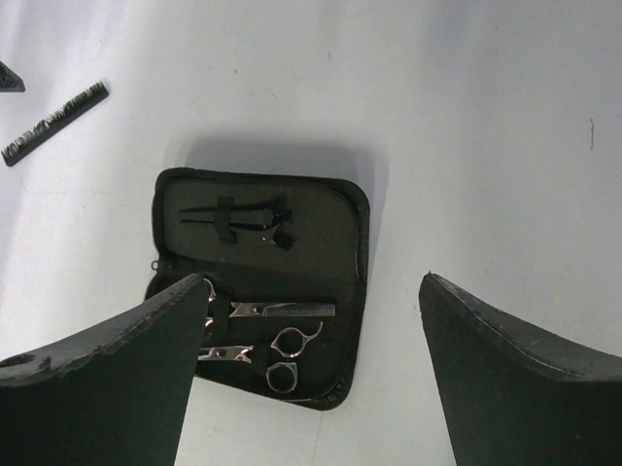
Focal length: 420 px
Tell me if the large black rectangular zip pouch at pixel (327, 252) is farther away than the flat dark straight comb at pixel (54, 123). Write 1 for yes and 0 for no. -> 0
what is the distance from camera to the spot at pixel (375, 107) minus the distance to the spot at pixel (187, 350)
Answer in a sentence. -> The additional distance from the camera to the spot at pixel (375, 107), beyond the spot at pixel (187, 350), is 0.259 meters.
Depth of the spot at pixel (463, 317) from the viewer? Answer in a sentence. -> Measured from the camera, the spot at pixel (463, 317) is 0.105 meters away.
